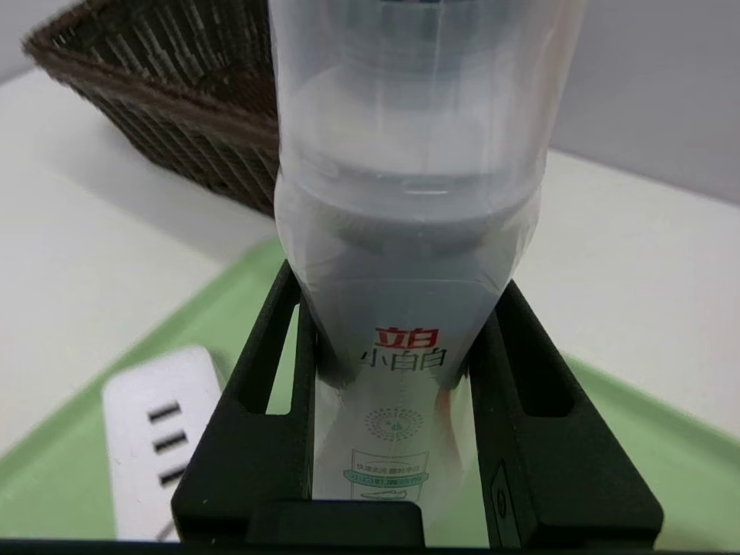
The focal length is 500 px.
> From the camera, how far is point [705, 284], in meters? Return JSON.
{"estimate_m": 0.275}
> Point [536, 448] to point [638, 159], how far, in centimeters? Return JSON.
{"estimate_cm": 31.6}
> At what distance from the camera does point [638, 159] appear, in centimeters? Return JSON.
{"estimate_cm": 32.9}
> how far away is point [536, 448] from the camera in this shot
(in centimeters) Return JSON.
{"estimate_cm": 6.9}
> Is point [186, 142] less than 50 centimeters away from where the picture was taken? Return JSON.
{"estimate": true}
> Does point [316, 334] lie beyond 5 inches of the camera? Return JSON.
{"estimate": false}
